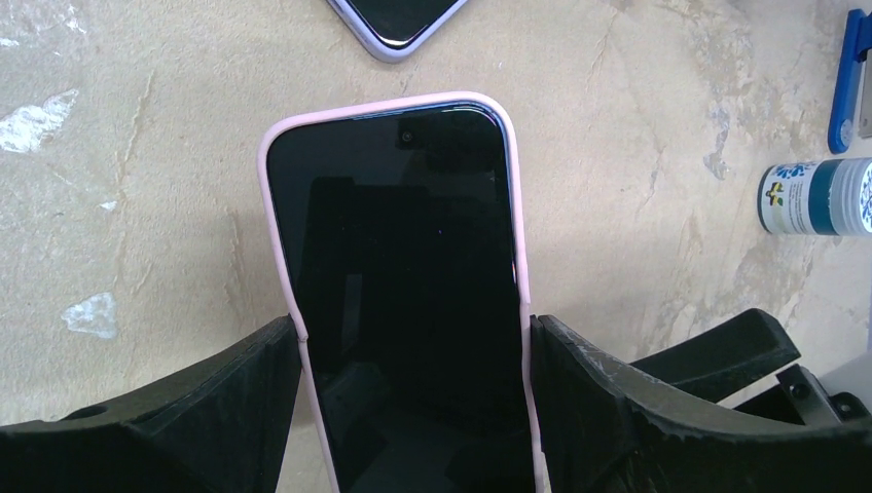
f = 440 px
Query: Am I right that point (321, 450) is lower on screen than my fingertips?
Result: Yes.
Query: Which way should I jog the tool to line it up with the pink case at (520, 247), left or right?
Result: Right, I think.
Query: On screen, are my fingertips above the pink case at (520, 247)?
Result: No.
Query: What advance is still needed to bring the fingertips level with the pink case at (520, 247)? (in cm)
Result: 0.9 cm forward.
